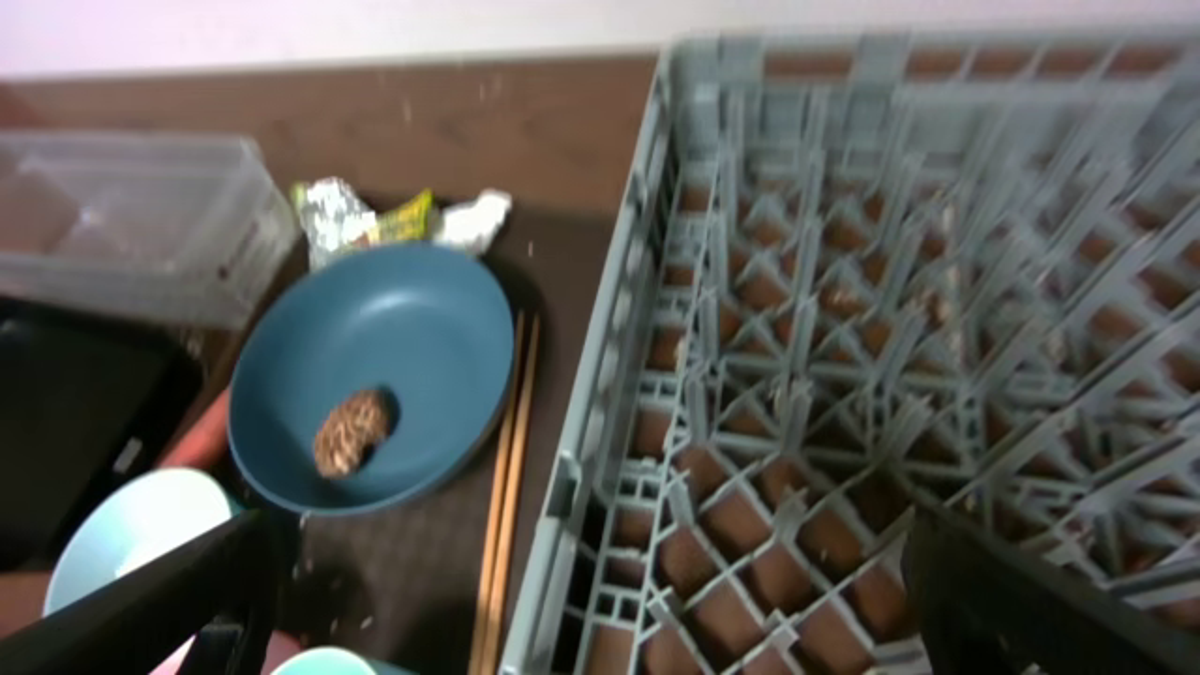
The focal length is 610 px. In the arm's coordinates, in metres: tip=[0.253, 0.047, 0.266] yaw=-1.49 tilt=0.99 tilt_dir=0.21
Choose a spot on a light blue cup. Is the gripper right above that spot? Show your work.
Light blue cup: at (173, 505)
Spot straight below the gripper: (695, 663)
Gap right in the image: about -0.325 m
Gap up in the image: about 0.090 m
Image right, in the arm's axes = (cos(yaw), sin(yaw)) = (cos(-1.49), sin(-1.49)) = (0.081, -0.997)
Image up, in the arm's axes = (-sin(yaw), cos(yaw)) = (0.997, 0.081)
Move = gap right * image right + gap up * image up = -0.325 * (0.081, -0.997) + 0.090 * (0.997, 0.081) = (0.063, 0.331) m
Target = tip + move = (0.253, 0.047) + (0.063, 0.331) = (0.316, 0.378) m
Distance to move = sqrt(0.063^2 + 0.331^2) = 0.337 m
Lined up (within 0.02 m)? 0.337 >= 0.02, so no
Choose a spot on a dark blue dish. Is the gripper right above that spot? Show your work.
Dark blue dish: at (394, 321)
Spot straight below the gripper: (695, 663)
Gap right in the image: about -0.209 m
Gap up in the image: about 0.234 m
Image right, in the arm's axes = (cos(yaw), sin(yaw)) = (cos(-1.49), sin(-1.49)) = (0.081, -0.997)
Image up, in the arm's axes = (-sin(yaw), cos(yaw)) = (0.997, 0.081)
Move = gap right * image right + gap up * image up = -0.209 * (0.081, -0.997) + 0.234 * (0.997, 0.081) = (0.216, 0.227) m
Target = tip + move = (0.253, 0.047) + (0.216, 0.227) = (0.469, 0.274) m
Distance to move = sqrt(0.216^2 + 0.227^2) = 0.313 m
Lined up (within 0.02 m)? 0.313 >= 0.02, so no
